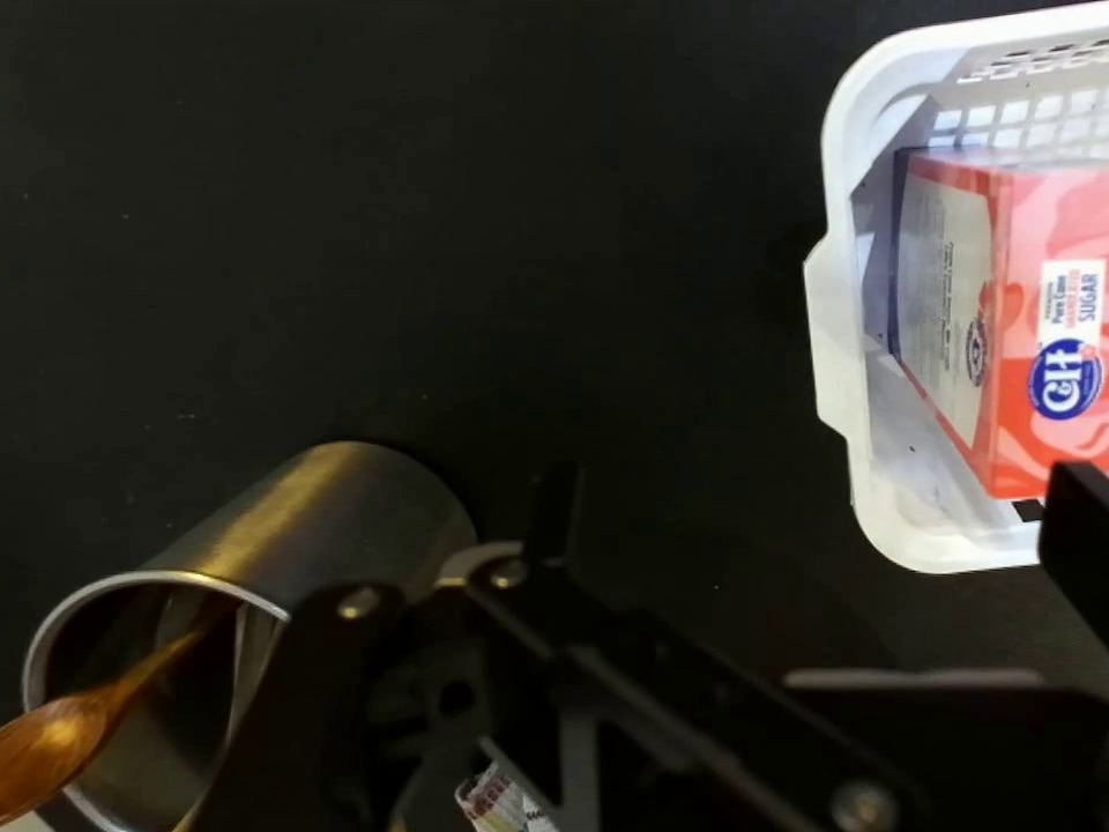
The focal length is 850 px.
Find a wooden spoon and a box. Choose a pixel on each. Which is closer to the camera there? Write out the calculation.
Wooden spoon: at (6, 775), depth ≈ 29.9 cm
Box: at (1018, 275), depth ≈ 23.5 cm
Depths: 23.5 < 29.9
Closer: box
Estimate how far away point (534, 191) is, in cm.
40.7
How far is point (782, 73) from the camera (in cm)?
38.1
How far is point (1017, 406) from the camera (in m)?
0.25
